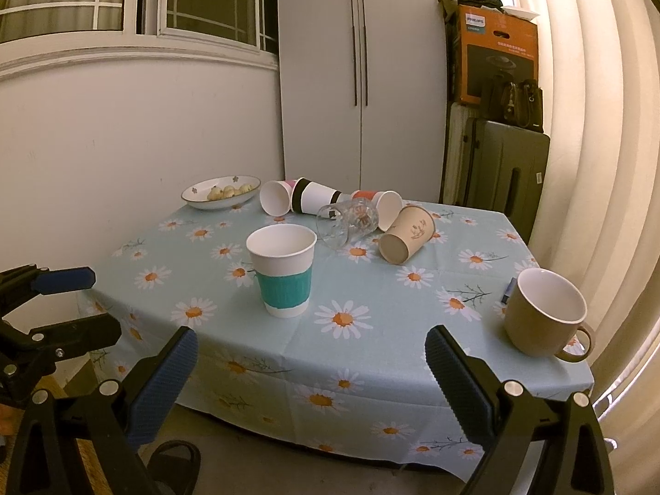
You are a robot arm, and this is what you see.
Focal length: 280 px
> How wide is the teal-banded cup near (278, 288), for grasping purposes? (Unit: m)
I'd say 0.061 metres.
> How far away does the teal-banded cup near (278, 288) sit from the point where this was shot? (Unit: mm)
About 297 millimetres from the camera.
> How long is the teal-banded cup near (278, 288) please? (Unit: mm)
It's about 108 millimetres long.
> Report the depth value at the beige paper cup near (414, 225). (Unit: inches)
Looks like 15.9 inches.
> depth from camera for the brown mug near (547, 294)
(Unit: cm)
Estimated at 25.1 centimetres.
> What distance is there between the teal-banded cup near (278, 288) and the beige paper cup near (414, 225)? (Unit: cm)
Roughly 23.1 centimetres.
